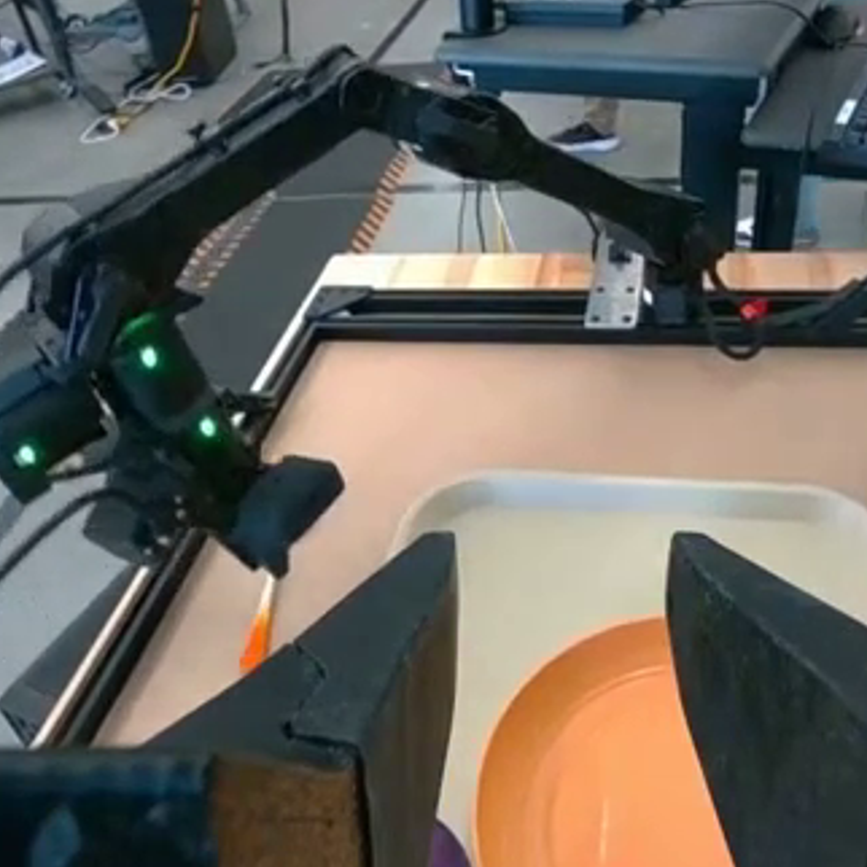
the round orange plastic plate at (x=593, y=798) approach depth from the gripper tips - 28.8 cm.
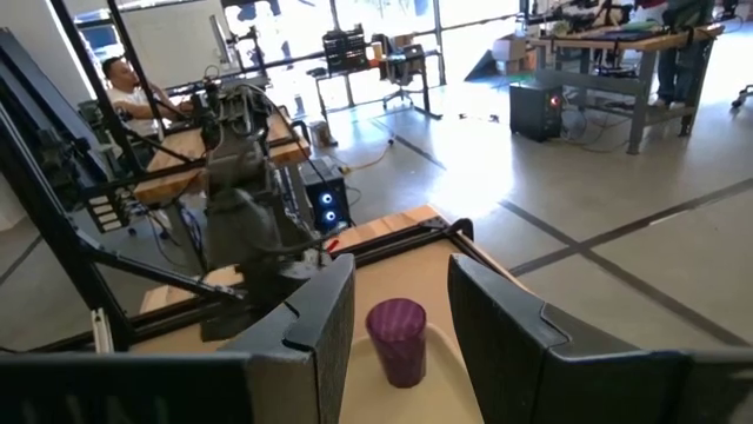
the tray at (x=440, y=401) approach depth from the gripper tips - 27.7 cm.
